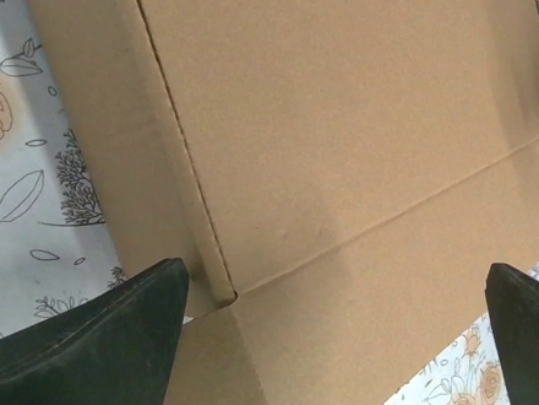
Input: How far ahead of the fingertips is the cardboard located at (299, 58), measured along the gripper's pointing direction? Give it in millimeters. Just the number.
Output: 68
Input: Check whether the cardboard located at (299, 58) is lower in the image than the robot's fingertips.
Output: no
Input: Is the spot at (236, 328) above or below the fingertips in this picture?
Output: below
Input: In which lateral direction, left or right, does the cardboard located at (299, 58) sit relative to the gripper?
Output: left
